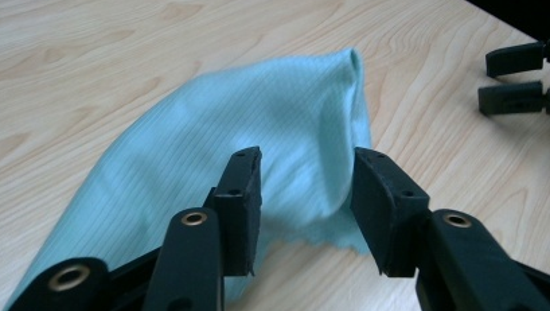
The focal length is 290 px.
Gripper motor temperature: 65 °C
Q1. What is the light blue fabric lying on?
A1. The light blue fabric is lying on a surface with a pale wood-grain pattern.

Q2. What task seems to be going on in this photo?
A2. Handling or folding a cloth

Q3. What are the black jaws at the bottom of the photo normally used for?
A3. They are normally used for gripping and holding objects.

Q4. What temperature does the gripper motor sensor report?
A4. The gripper motor sensor reports 65 °C.

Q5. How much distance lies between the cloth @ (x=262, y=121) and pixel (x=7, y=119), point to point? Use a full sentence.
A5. The distance from the cloth @ (x=262, y=121) to pixel (x=7, y=119) is 153 mm.

